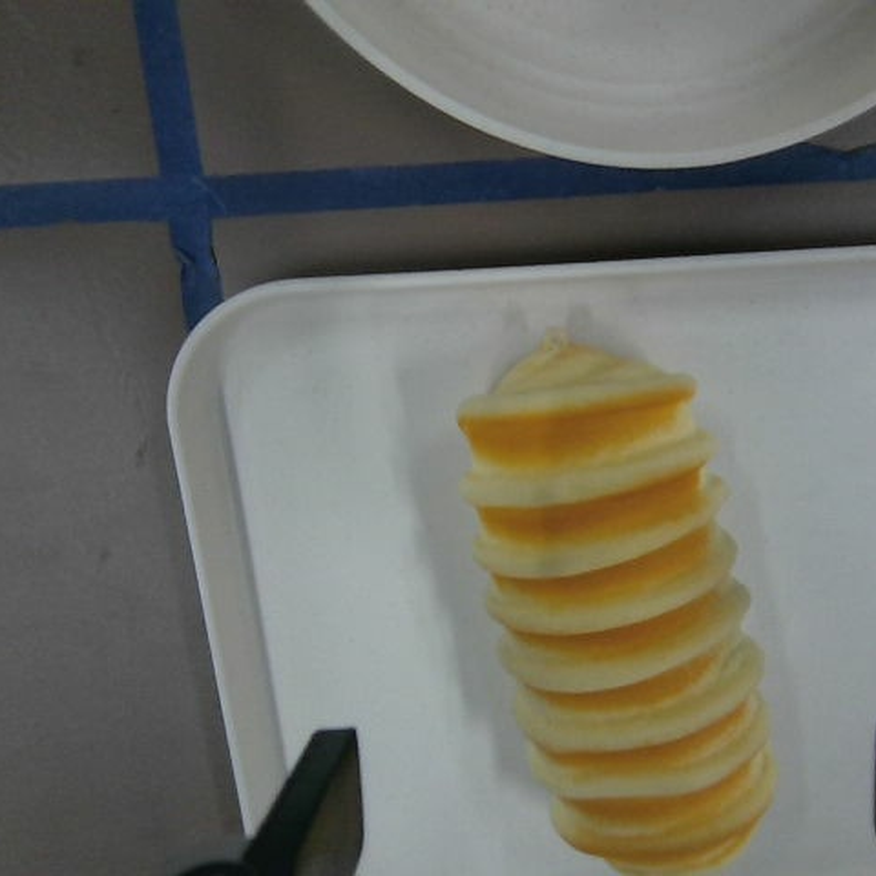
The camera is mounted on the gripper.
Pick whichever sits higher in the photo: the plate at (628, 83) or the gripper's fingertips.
the plate at (628, 83)
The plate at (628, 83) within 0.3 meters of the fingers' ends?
yep
